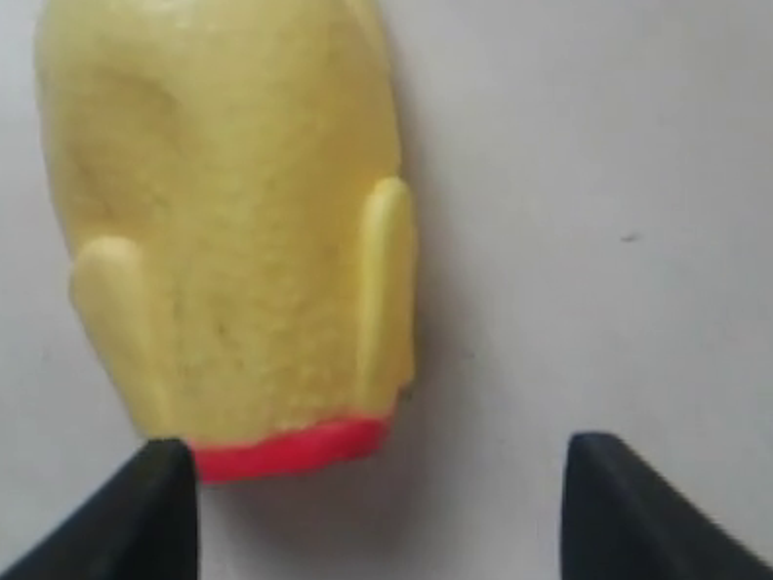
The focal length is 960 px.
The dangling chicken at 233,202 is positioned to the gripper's left.
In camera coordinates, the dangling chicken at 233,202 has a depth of 0.191 m.
